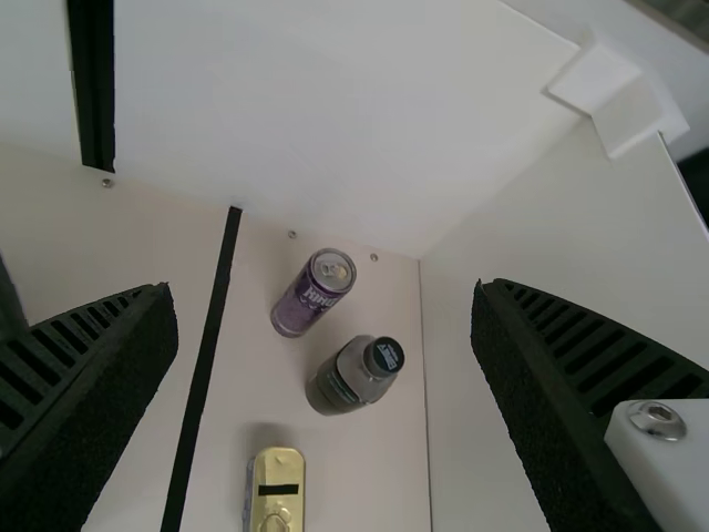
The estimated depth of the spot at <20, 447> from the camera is 6.3 cm.
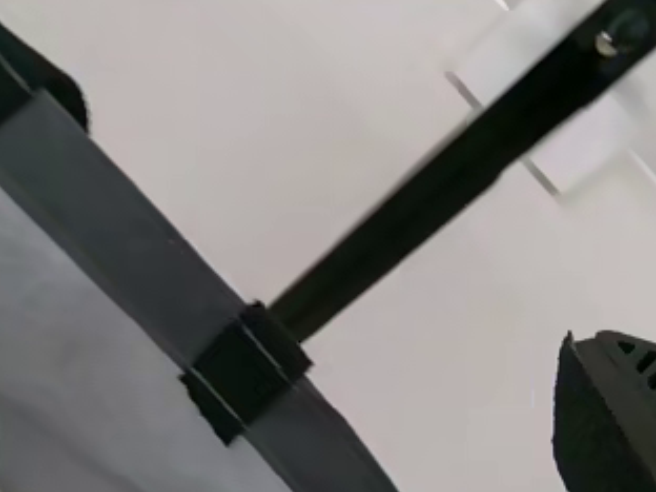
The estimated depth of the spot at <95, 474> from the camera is 28.1 cm.
